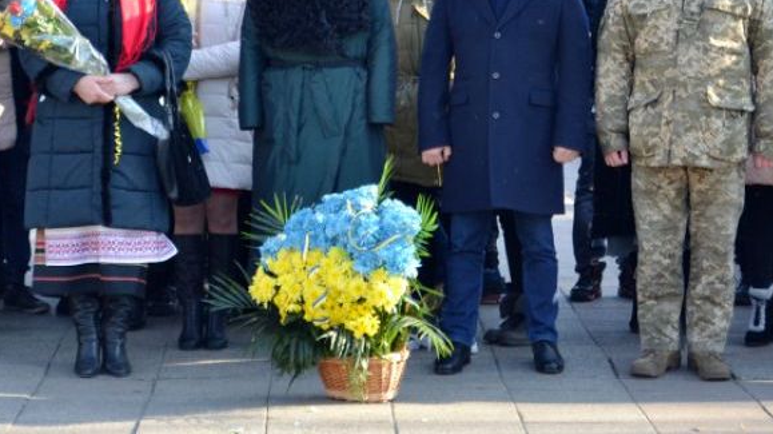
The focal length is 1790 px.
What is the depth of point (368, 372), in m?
6.77
